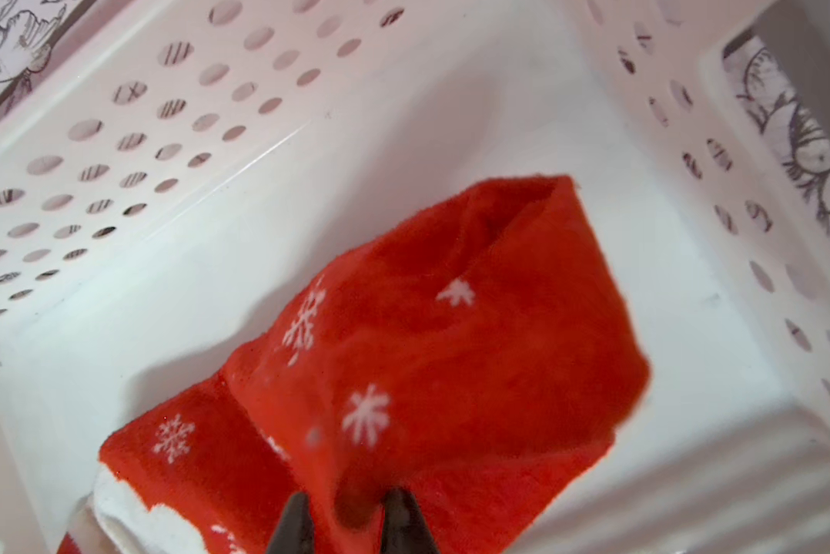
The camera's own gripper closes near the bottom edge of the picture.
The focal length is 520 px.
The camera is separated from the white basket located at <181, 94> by 13.6cm.
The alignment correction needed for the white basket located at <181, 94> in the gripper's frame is 4.5cm to the left and 5.6cm up.
